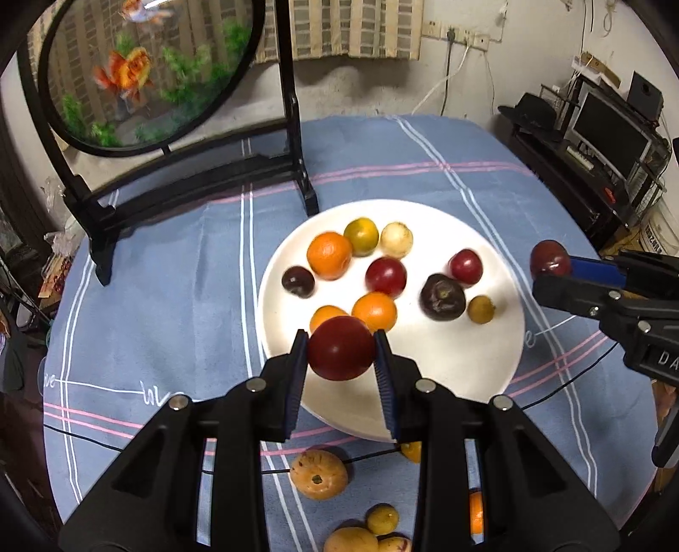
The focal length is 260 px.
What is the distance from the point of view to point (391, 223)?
0.269 m

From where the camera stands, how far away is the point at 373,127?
44.5cm

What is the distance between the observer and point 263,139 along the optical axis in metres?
0.446

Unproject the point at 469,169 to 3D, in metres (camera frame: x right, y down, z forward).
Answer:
(0.215, -0.165, 0.371)

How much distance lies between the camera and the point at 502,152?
0.431 meters

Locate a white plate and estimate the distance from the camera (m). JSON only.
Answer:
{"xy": [488, 365], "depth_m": 0.201}

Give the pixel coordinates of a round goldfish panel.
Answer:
[140,72]

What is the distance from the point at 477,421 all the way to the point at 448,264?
0.722ft

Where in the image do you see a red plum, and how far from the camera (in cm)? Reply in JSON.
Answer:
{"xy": [342, 348], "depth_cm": 10.7}

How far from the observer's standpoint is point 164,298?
257 mm

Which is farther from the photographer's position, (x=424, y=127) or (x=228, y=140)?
(x=424, y=127)

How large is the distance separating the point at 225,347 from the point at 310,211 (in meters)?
0.197

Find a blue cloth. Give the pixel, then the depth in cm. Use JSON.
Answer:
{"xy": [170, 276], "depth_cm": 27.4}

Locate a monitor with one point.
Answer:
(611, 128)

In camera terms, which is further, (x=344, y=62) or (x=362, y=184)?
(x=344, y=62)

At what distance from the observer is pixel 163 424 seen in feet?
0.172

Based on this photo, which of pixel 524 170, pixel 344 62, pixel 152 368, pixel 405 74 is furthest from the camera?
pixel 405 74

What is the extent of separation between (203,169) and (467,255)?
34.6 cm

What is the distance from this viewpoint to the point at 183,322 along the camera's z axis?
0.793 ft

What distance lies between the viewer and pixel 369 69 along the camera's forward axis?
752 millimetres

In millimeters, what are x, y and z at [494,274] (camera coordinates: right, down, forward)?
(170, 6, 249)

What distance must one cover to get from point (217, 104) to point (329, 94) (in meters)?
0.752
